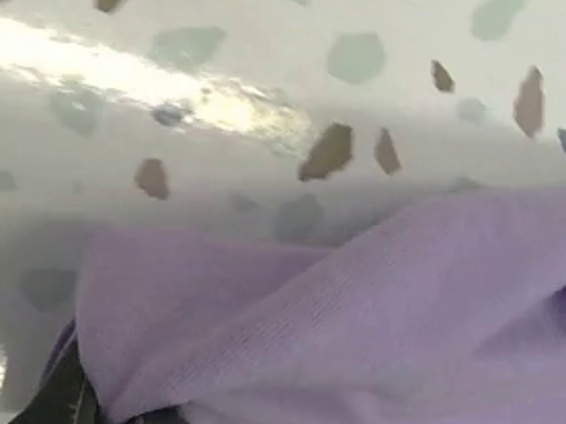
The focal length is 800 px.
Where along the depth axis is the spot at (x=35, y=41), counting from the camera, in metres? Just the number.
0.182

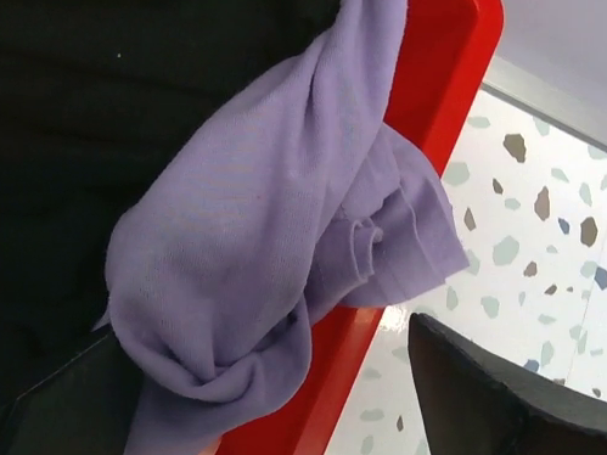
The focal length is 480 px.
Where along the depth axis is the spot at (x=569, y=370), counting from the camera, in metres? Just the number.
0.299

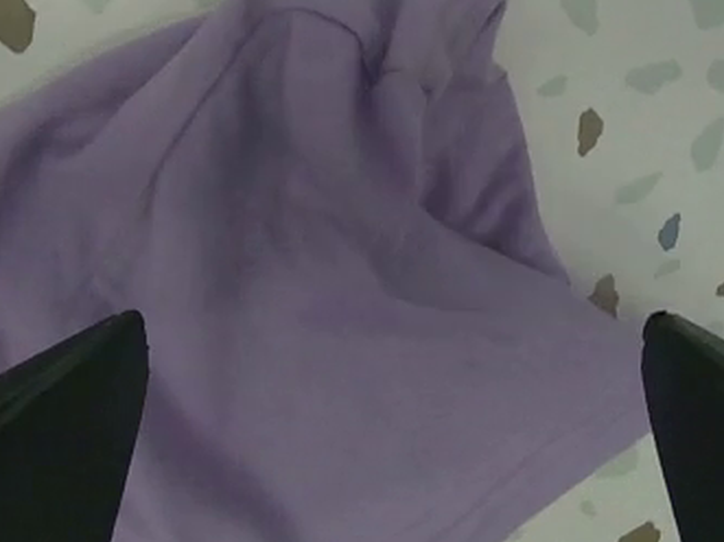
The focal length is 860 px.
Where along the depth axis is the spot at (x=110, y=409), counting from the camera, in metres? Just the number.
0.133

